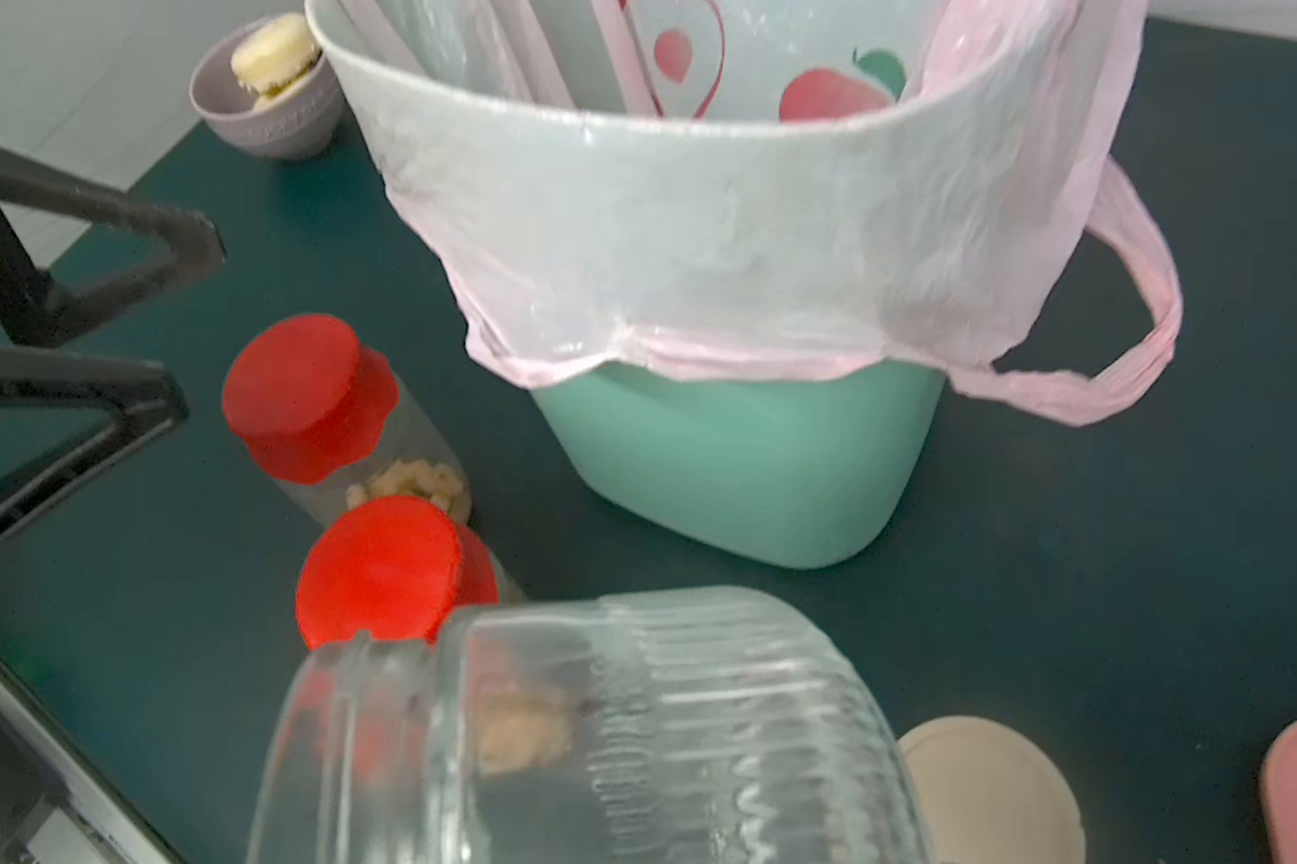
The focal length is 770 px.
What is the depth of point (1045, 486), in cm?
38.7
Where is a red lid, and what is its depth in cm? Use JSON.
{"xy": [307, 398], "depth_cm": 33.1}
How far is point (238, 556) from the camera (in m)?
0.467
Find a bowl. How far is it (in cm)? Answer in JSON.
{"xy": [285, 132], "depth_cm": 60.1}
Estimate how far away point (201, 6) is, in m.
0.726
